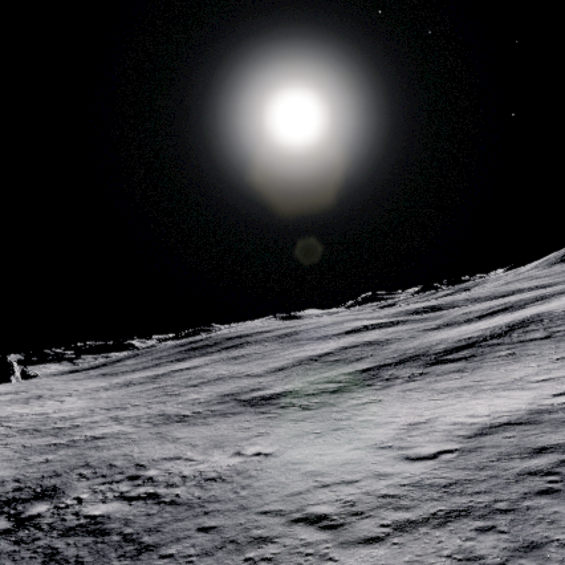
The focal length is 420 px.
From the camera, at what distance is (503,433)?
49.0 ft

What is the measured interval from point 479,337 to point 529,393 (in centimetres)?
1647

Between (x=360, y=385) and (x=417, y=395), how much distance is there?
6.99m

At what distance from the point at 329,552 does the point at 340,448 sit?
24.5ft

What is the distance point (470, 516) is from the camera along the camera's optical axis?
10171 mm

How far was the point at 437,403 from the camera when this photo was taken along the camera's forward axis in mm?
20956

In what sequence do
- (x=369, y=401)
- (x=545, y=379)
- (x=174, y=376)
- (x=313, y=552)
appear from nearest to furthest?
(x=313, y=552), (x=545, y=379), (x=369, y=401), (x=174, y=376)

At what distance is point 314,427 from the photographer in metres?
21.7

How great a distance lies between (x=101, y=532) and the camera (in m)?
14.9

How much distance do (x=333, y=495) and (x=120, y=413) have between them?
91.0ft

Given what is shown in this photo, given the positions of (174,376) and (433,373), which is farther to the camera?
(174,376)

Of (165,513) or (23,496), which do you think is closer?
(165,513)

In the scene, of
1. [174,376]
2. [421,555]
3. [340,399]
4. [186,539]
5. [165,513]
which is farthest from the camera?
[174,376]

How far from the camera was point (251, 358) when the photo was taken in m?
61.2

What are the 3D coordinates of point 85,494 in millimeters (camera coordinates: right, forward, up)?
(-8478, 19016, -9290)

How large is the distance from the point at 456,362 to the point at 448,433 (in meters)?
13.9

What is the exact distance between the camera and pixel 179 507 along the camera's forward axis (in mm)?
15509

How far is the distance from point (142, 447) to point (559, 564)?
70.7ft

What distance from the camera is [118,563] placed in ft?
41.5

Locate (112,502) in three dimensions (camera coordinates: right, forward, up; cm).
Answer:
(-675, 1743, -888)

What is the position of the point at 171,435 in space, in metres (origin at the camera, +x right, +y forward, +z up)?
(-6.51, 25.79, -9.28)

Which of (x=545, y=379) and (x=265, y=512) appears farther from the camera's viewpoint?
(x=545, y=379)

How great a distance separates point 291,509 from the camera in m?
13.1
